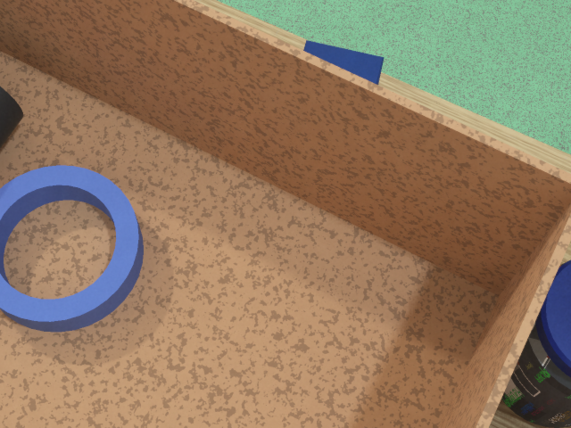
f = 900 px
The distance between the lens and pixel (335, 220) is 0.593 m.
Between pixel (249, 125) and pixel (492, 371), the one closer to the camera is pixel (492, 371).
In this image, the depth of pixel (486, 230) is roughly 0.504 m.
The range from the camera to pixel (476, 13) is 1.506 m.
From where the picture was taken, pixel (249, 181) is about 0.603 m away.
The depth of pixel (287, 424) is 0.541 m.
